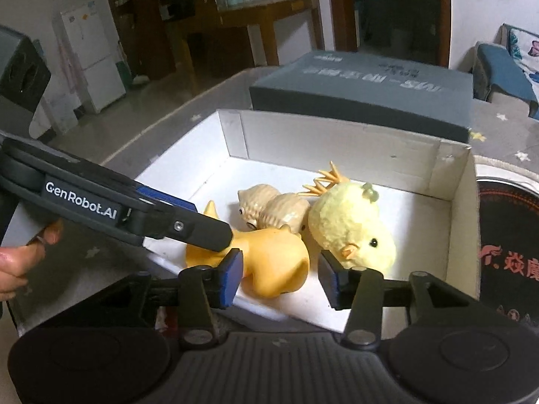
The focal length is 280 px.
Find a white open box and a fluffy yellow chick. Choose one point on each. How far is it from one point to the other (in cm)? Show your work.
White open box: pixel (354, 143), depth ≈ 24.6 cm
Fluffy yellow chick: pixel (350, 229), depth ≈ 16.9 cm
Offset in the image plane ≈ 7.1 cm
Depth offset = 24.6 − 16.9 = 7.7 cm
Distance = √(offset in the image plane² + depth offset²) = √(7.1² + 7.7²) = 10.5 cm
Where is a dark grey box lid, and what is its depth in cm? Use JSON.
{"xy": [365, 94], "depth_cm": 27.1}
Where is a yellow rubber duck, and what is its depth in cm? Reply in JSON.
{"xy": [275, 258], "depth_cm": 16.2}
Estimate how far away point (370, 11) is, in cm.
276.6
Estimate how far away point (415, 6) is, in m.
2.416
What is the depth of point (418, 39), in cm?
260.7
